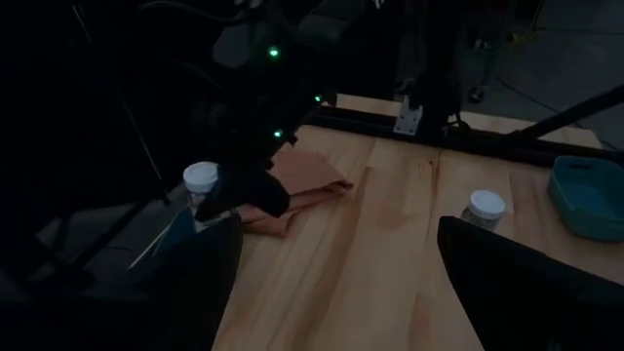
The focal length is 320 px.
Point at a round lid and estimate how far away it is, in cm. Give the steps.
Pixel: (486, 201)
Edges: (469, 204), (504, 204)
Size in pixels = 504 - 469 = 35 px
Real size ~ 4.6 cm
Depth = focal length * real size / size in pixels = 320 * 4.6 / 35 = 42.1 cm
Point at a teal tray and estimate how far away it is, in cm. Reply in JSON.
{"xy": [586, 184], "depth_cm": 58.7}
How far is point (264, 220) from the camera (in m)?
0.538
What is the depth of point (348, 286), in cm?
45.8
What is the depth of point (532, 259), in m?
0.074
